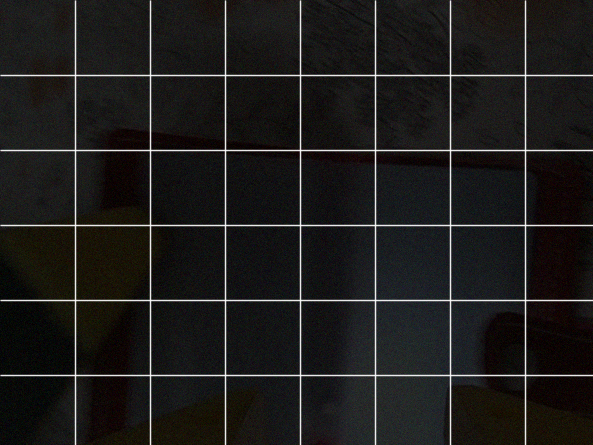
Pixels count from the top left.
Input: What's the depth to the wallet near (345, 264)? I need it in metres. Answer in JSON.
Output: {"answer_m": 0.18}
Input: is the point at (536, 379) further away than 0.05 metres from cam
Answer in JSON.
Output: {"answer": true}
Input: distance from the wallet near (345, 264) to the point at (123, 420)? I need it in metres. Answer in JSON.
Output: {"answer_m": 0.08}
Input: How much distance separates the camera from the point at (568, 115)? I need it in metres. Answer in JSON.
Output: {"answer_m": 0.13}
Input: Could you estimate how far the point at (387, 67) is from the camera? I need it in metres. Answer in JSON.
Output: {"answer_m": 0.18}
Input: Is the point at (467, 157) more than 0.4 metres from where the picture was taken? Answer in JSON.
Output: {"answer": false}
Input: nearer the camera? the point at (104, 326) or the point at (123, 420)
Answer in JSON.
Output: {"answer": "point at (104, 326)"}
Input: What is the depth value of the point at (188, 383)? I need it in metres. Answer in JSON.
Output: {"answer_m": 0.16}
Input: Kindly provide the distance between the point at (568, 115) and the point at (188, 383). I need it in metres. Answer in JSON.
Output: {"answer_m": 0.13}
